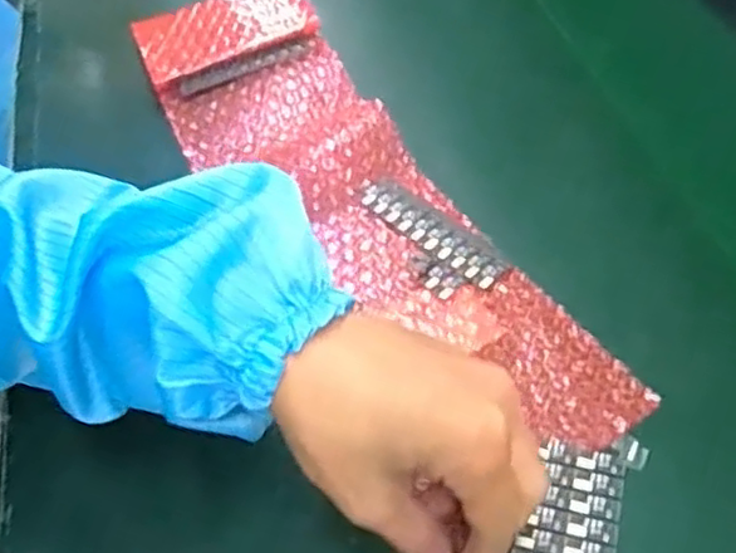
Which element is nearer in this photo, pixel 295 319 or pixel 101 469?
pixel 295 319

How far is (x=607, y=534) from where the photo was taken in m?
0.326

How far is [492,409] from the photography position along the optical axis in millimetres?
265

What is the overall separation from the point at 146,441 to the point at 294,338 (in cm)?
15.1

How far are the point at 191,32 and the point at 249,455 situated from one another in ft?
1.061

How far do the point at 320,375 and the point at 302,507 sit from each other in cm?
10.9

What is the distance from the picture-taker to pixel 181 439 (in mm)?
383

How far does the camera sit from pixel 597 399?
0.362 meters

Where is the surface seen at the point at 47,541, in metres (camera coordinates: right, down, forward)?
(-0.146, 0.120, 0.363)

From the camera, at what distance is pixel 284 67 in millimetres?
531

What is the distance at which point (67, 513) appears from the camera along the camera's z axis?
370 mm

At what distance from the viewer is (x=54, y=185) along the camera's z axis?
0.343m

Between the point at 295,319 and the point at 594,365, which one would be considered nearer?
the point at 295,319

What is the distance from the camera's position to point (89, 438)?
1.274ft

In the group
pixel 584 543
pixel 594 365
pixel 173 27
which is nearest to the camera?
pixel 584 543

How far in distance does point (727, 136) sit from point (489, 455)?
40.1cm

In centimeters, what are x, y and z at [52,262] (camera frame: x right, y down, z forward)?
(-12.6, -0.6, 31.6)

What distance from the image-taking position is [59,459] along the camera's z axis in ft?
1.257

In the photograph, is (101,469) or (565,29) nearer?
(101,469)

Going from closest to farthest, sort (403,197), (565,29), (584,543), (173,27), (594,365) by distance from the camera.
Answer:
(584,543) < (594,365) < (403,197) < (173,27) < (565,29)

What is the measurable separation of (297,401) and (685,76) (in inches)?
17.60

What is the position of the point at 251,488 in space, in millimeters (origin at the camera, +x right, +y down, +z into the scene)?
(-53, 97, 363)

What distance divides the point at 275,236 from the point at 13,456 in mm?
202
